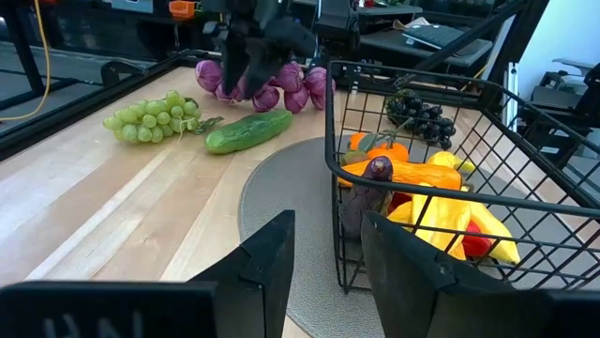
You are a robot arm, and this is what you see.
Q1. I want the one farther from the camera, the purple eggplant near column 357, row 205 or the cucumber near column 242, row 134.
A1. the cucumber

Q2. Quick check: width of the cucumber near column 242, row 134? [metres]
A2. around 0.042 m

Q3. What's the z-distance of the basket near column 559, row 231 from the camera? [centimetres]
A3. around 34.4 cm

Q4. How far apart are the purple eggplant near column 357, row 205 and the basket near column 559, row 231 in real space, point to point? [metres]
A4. around 0.262 m

